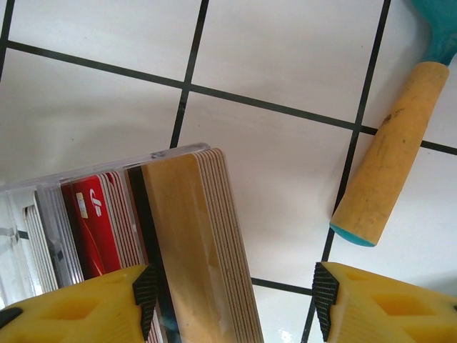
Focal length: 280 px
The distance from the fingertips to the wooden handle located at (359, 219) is 8 cm.
